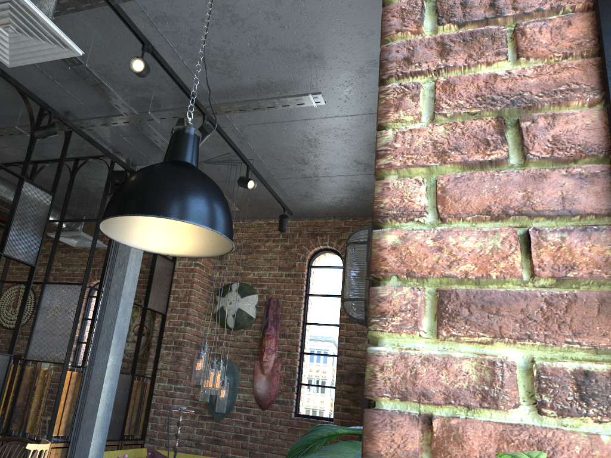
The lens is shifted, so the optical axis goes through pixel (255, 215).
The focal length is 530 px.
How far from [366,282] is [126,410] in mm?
4885

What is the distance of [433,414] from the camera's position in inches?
20.8

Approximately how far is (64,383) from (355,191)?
3.08 m

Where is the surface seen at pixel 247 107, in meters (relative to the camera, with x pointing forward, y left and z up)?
(3.59, 0.06, 0.74)

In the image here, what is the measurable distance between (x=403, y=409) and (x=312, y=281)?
17.3ft

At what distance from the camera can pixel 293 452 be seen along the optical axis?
4.06 feet

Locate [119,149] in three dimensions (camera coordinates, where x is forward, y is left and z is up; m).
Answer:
(4.79, 1.24, 0.60)

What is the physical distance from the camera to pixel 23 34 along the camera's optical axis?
8.57 feet

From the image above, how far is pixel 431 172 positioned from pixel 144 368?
5.86 meters

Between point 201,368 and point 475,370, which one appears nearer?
point 475,370

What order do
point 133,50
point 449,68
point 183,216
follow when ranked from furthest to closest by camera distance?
1. point 133,50
2. point 183,216
3. point 449,68

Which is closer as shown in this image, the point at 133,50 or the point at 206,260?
the point at 133,50

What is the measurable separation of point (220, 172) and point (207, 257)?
283 cm

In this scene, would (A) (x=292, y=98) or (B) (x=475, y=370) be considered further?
(A) (x=292, y=98)

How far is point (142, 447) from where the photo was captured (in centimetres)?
527

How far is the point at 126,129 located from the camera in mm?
4394

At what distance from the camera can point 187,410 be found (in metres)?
3.91

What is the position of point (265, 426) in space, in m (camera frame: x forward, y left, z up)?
(5.27, -0.11, -2.12)

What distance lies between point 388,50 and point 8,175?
5814 millimetres

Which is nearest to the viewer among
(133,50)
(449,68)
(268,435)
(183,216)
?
(449,68)

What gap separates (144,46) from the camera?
2.99 metres

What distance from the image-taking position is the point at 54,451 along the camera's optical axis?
417cm

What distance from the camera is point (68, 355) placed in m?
4.32
